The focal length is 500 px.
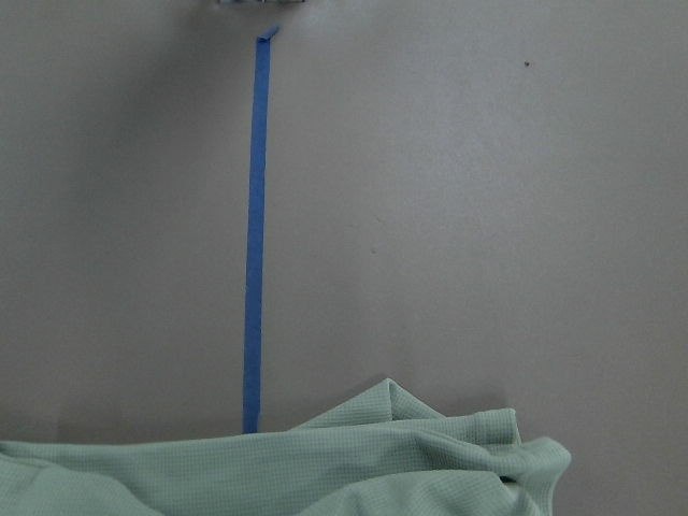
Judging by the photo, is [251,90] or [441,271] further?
[251,90]

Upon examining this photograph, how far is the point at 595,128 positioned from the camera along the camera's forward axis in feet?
1.104

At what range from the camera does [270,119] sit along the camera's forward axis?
1.097 ft

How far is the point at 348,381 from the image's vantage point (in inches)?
11.26

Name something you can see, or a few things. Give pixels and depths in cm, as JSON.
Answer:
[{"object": "shirt", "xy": [321, 461], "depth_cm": 27.3}]

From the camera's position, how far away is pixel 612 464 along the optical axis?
27.6cm

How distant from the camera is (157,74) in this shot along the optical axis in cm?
34.3

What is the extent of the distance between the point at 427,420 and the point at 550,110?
223mm

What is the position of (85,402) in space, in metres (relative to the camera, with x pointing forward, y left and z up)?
(0.281, 0.147, -0.083)

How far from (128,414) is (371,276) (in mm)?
160

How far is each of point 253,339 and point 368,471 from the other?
0.098 meters

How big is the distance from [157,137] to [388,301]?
187 millimetres

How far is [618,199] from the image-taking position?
32.2cm

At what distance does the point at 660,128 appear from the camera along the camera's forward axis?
337 millimetres

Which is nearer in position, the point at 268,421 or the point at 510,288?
the point at 268,421

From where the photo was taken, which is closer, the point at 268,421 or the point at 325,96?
the point at 268,421

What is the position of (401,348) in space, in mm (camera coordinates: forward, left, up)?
(292, -33, -54)

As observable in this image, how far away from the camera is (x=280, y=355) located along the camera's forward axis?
0.950 ft
